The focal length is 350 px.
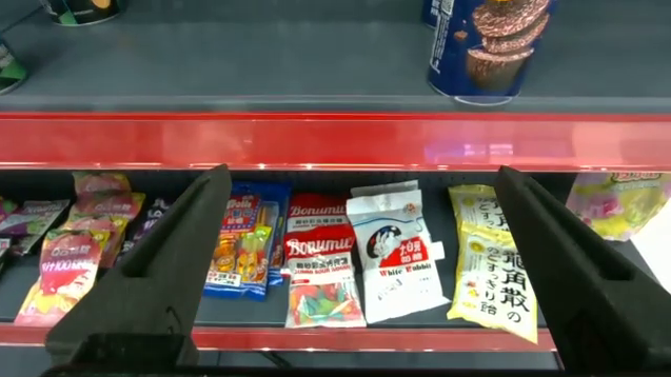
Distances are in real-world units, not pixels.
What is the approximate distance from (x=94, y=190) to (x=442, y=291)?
2.357 ft

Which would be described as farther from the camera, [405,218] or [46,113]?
[405,218]

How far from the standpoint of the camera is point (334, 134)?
238 mm

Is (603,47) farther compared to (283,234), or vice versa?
(283,234)

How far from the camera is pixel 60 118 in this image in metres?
0.240

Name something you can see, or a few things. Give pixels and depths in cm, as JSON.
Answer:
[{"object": "blue can", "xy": [489, 46], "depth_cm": 21.2}]

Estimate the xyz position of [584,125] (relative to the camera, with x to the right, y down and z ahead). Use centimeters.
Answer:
(16.8, -4.2, 23.8)

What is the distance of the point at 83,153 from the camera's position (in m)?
0.246

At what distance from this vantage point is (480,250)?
618 millimetres

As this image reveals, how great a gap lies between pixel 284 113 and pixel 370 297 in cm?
40.9

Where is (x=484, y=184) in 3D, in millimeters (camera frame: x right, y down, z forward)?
(306, -7, 726)

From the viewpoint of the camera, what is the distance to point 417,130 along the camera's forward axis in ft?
0.780

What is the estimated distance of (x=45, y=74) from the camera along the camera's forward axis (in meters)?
0.277

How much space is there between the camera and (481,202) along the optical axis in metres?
0.690

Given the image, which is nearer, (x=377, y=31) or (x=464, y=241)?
(x=377, y=31)

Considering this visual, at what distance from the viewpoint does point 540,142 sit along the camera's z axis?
0.242 m

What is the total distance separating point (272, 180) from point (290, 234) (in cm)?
14.4

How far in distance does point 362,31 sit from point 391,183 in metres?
0.424
